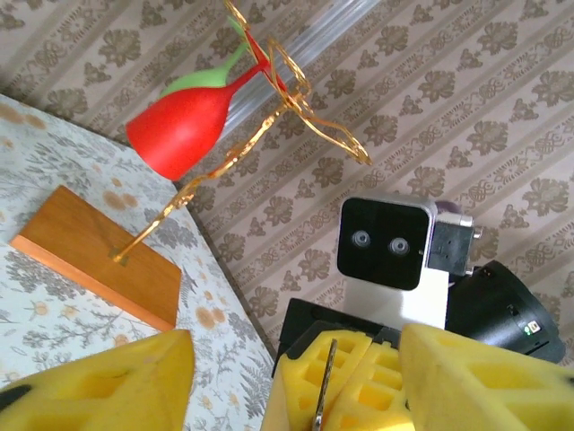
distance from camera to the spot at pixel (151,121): 373 mm.
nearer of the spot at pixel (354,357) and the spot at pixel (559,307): The spot at pixel (354,357).
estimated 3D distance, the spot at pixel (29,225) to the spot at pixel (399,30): 741 mm.
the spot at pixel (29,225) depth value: 371 mm.
